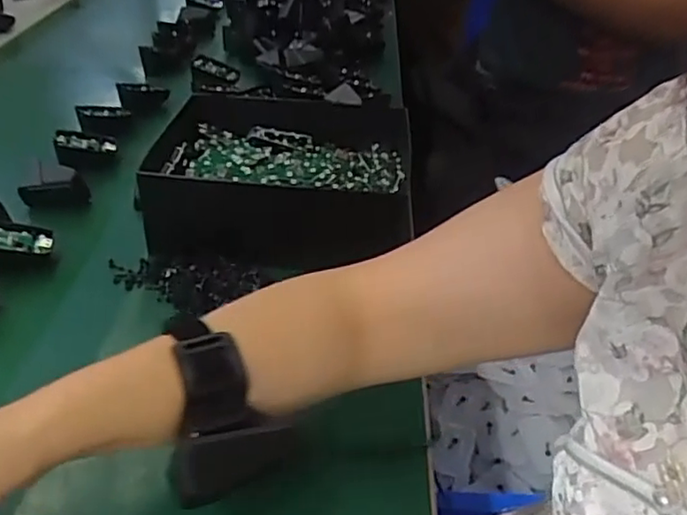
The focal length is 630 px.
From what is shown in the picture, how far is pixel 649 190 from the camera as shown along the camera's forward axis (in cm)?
25.1

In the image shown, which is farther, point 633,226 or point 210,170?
point 210,170

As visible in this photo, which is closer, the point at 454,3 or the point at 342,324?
the point at 342,324

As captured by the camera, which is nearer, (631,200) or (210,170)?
(631,200)

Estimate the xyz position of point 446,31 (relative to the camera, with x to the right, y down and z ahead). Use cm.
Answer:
(20.2, -45.3, 129.0)

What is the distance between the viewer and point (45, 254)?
0.532 metres

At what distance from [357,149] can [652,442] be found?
45.4 cm

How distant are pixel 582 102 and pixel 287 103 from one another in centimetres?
39.0

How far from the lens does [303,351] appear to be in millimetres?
356

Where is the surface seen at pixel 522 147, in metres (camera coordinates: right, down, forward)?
(0.237, -0.146, 0.866)

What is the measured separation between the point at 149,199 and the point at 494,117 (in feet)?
1.674

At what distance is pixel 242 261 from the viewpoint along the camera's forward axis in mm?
546

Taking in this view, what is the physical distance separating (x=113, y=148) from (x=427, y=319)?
0.495 meters

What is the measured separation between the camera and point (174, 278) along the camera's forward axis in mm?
528

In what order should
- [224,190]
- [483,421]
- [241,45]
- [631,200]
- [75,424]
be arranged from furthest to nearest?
[241,45]
[483,421]
[224,190]
[75,424]
[631,200]

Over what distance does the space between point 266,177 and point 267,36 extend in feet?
1.507

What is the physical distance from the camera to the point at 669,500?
242mm

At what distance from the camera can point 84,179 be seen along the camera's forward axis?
25.29 inches

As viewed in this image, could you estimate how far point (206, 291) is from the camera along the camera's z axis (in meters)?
0.510

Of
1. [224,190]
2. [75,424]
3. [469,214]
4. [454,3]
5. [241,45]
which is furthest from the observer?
[454,3]

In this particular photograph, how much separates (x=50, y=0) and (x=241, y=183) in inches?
37.76

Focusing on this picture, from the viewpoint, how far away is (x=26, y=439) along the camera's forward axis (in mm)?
288

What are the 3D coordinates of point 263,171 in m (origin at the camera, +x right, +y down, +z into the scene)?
(-0.071, -0.076, 0.553)
